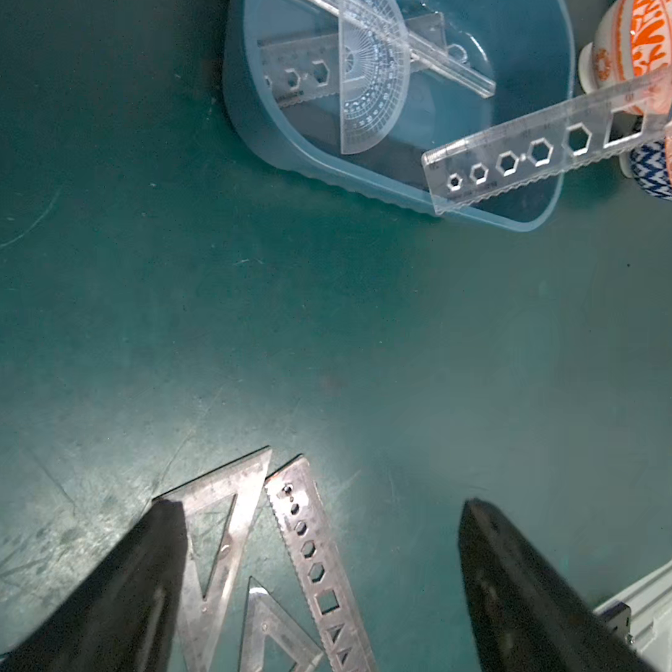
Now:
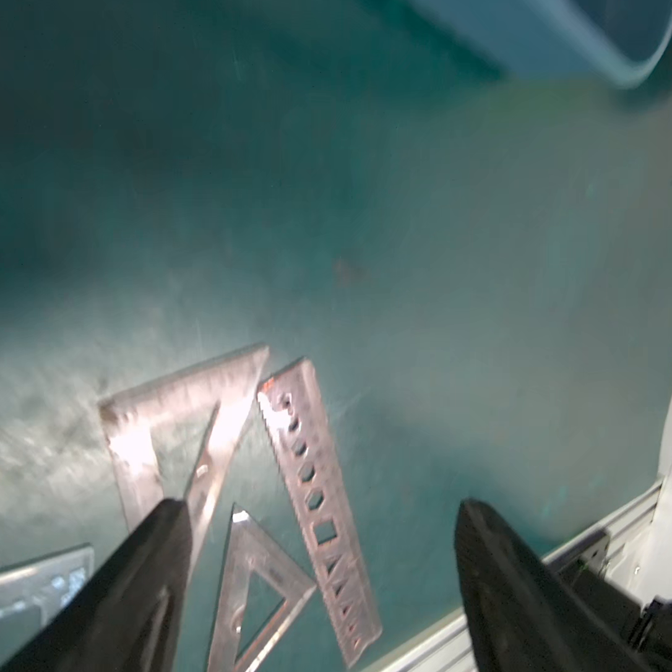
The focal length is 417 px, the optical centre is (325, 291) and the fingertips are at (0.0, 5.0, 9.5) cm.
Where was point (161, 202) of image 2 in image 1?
[194, 354]
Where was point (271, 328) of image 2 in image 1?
[275, 434]
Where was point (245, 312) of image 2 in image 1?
[254, 424]
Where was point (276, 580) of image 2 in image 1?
[288, 645]
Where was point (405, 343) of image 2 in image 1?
[385, 435]
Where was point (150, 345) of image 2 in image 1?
[187, 454]
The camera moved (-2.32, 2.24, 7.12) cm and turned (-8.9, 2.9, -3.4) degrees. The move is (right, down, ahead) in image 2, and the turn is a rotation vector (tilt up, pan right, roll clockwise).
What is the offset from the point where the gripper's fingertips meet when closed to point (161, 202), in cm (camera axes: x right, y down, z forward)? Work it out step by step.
Same point in image 1: (194, 354)
Lens distortion: small, but non-square pixels can throw off triangulation
Estimated depth ≈ 15.1 cm
Right of the camera ≈ -6.0 cm
Down from the camera ≈ -3.0 cm
Offset = (right, down, depth) - fingertips = (-6.0, -3.0, 15.1) - (0.0, 5.0, 9.5) = (-6.0, -8.0, 5.6) cm
Between the fingers? no
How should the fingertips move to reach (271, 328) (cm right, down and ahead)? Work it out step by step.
Same point in image 1: (275, 434)
Lens distortion: small, but non-square pixels can throw off triangulation
Estimated depth ≈ 18.7 cm
Right of the camera ≈ -2.4 cm
Down from the camera ≈ 1.5 cm
Offset = (right, down, depth) - fingertips = (-2.4, 1.5, 18.7) - (0.0, 5.0, 9.5) = (-2.4, -3.5, 9.2) cm
Between the fingers? no
